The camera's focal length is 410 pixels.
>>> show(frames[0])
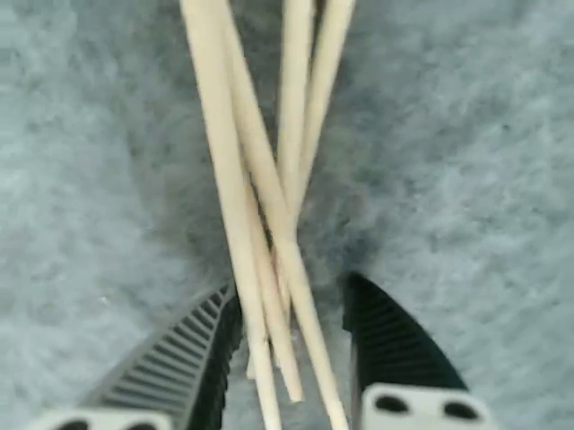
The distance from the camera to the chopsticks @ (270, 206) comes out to 99 mm.
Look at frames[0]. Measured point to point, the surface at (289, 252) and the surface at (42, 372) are 126 mm apart.
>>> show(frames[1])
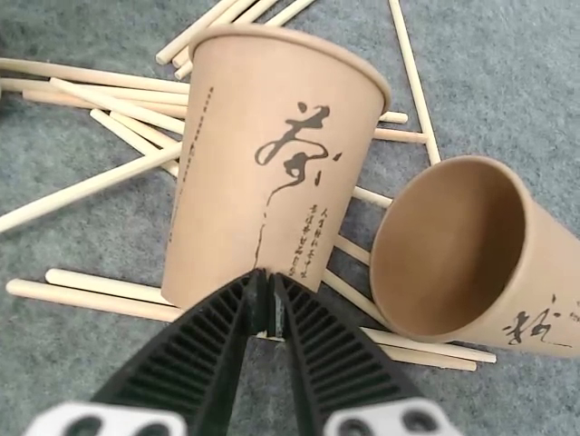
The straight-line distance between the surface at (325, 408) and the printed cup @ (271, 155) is 67 mm.
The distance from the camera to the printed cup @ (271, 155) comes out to 118 mm.
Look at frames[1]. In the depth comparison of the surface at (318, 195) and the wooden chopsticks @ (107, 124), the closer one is the surface at (318, 195).
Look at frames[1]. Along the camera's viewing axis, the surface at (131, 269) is 159 mm out.
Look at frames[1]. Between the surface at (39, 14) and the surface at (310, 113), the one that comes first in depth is the surface at (310, 113).
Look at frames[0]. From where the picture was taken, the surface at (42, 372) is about 165 mm away.
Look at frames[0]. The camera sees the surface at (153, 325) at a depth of 149 mm.
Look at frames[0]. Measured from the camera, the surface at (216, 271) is 136 mm away.
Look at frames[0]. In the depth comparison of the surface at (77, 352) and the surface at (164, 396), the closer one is the surface at (164, 396).
